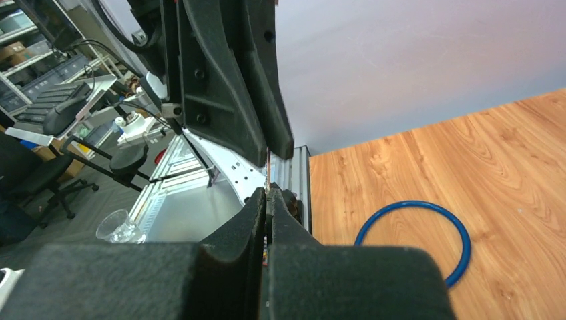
Operator: Farther one, the surface at (127, 172) or the surface at (528, 204)?
Robot: the surface at (127, 172)
Operator: Could you estimate how far the surface at (442, 197) is from the camera? In cm, please.
Robot: around 54.1 cm
Operator: Which is further off, the surface at (135, 181) or the surface at (233, 118)?
Robot: the surface at (135, 181)
Operator: how far away is the surface at (37, 66) from the camera in this shot
In cm, please.
Robot: around 349.2 cm
